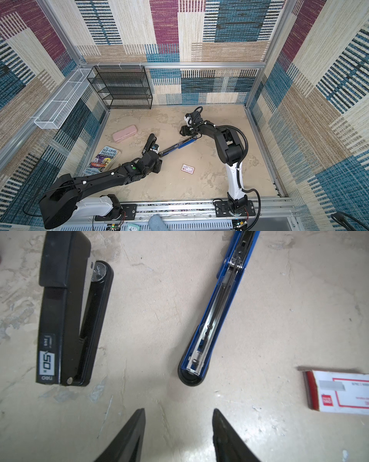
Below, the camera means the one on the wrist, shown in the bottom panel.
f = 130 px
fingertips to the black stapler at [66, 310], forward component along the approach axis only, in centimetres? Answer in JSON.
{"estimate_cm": 5.6}
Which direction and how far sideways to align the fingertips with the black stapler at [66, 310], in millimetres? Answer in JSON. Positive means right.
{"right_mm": -99}
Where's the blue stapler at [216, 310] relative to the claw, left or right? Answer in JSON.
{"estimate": "right"}
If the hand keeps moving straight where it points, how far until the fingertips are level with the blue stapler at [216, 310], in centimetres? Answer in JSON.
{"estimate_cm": 9.0}
